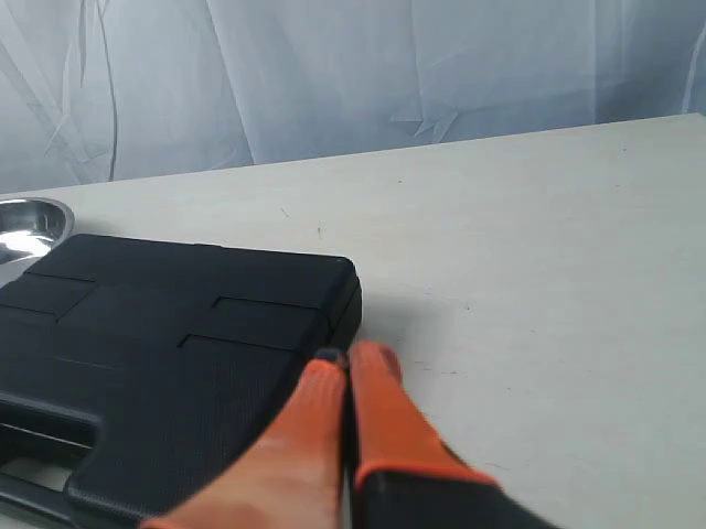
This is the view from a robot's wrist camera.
Out of the spot at 684,323 and the spot at 362,81, which is closer in? -> The spot at 684,323
Out of the spot at 244,246 and the spot at 67,373, which is closer in? -> The spot at 67,373
Out of the spot at 109,75 and the spot at 488,317, which is closer in? -> The spot at 488,317
Does the spot at 67,377 sit beyond the 500 mm mark from the camera? (yes/no) -> No
Work out how far the spot at 362,81 is from the spot at 109,75. -> 333 mm
